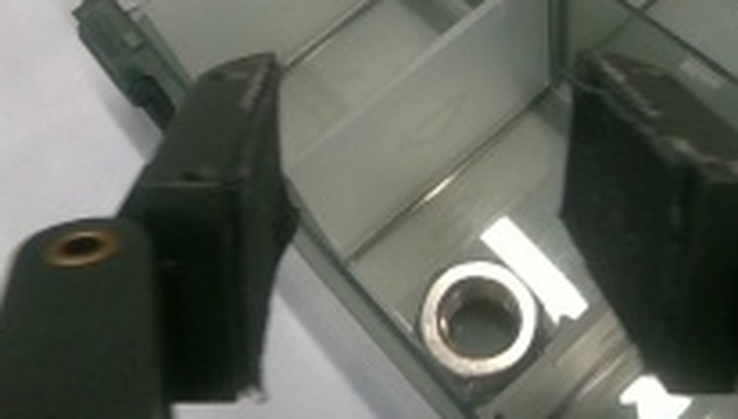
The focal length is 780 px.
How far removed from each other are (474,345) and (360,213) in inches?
1.28

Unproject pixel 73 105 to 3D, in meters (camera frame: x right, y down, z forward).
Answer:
(-0.075, -0.026, 0.196)

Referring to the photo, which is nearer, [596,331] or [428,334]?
[596,331]

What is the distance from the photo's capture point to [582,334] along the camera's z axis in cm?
10.3

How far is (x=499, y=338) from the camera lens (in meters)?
0.147

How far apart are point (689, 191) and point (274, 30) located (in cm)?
11.9

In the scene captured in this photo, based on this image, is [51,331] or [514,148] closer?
[51,331]

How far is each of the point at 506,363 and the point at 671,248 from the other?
69 mm

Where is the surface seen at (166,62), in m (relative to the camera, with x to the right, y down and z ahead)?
(-0.037, -0.027, 0.142)

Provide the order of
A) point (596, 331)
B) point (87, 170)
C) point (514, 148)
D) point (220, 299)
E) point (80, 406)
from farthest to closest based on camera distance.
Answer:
1. point (87, 170)
2. point (514, 148)
3. point (596, 331)
4. point (220, 299)
5. point (80, 406)

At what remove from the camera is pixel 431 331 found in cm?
14.2

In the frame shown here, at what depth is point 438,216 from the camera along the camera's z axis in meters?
0.161

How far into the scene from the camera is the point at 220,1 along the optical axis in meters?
0.156

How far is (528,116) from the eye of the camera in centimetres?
16.6

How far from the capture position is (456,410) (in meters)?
0.106

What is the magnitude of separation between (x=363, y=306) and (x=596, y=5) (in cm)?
6.6

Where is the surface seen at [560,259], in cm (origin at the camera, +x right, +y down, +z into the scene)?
(3.7, 1.0, 15.3)

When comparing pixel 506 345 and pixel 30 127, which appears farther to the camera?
pixel 30 127

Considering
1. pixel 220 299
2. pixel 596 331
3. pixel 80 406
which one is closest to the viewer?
pixel 80 406

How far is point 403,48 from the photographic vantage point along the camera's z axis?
182mm

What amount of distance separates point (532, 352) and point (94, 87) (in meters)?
0.126

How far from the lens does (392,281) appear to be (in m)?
0.158

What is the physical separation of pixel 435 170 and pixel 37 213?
0.312ft
